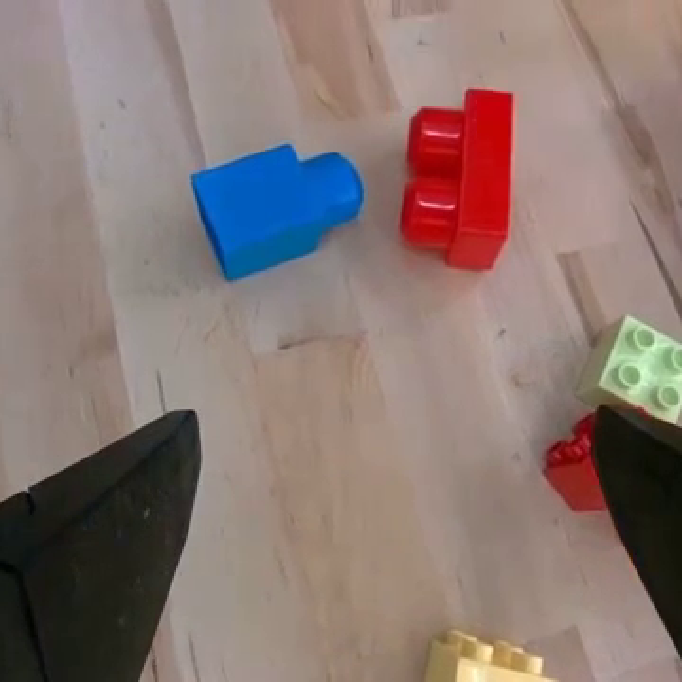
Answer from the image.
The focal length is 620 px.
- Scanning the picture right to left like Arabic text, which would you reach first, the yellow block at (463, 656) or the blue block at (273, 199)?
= the yellow block
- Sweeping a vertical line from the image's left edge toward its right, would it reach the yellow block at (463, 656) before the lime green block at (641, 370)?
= yes
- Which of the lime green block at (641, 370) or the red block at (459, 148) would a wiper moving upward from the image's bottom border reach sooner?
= the lime green block
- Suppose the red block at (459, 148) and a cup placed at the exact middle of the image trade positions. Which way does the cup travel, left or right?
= right
